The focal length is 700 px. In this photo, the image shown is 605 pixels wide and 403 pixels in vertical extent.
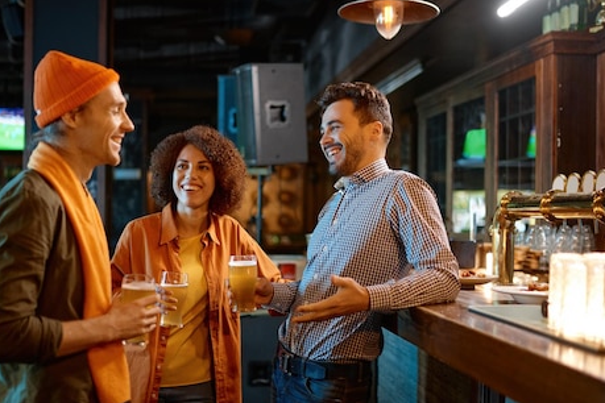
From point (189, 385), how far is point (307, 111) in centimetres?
698

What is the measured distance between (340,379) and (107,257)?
0.81 m

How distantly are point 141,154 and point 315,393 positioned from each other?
877cm

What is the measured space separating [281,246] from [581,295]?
289 inches

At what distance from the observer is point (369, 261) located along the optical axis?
2018 millimetres

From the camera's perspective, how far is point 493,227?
248cm

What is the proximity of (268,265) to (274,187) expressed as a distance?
8915 millimetres

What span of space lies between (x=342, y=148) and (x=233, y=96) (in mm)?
3708

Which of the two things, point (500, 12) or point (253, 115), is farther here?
point (253, 115)

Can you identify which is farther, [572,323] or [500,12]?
[500,12]

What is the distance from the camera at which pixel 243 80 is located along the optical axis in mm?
5328

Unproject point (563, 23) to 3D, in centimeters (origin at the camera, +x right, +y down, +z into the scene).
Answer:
(159, -109, 439)

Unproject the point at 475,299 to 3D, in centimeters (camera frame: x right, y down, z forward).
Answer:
(53, 30, 215)

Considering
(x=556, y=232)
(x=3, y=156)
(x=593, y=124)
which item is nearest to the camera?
(x=556, y=232)

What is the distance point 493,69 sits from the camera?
16.8ft

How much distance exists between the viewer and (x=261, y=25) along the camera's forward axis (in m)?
7.08

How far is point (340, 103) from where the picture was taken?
2.14 m

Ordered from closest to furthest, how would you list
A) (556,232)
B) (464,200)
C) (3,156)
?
(556,232), (464,200), (3,156)

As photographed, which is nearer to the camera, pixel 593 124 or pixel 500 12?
pixel 500 12

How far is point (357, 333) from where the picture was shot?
2034 mm

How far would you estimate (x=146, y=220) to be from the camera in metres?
2.29

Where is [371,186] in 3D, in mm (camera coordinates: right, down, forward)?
(205, -45, 2110)

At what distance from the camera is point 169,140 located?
240 cm
